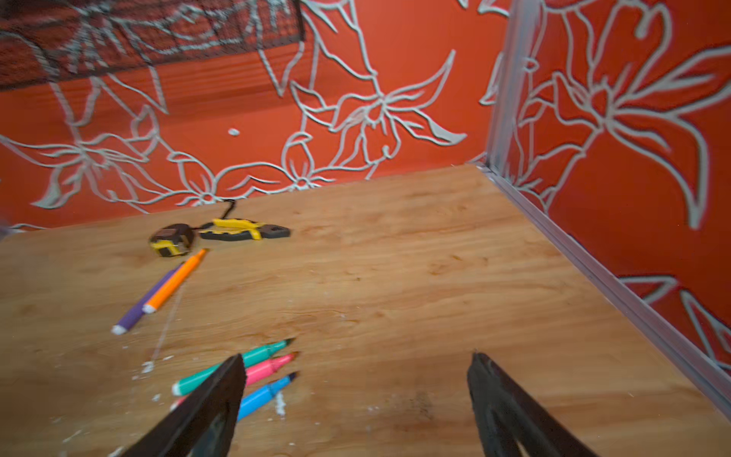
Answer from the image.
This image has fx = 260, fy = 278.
the blue pen at column 255, row 400 from fingertips, gripper axes = left: 9.7 cm, down: 17.0 cm, forward: 8.8 cm
approach-axis distance from the jaw tips to the green pen at column 262, row 353 = 13.2 cm
measured fingertip distance to the orange pen at column 186, row 269 = 42.3 cm
the purple pen at column 135, row 313 forward separation from the gripper tips along the approach axis = 20.4 cm
side shift to align with the green pen at column 262, row 353 = left: 10.2 cm
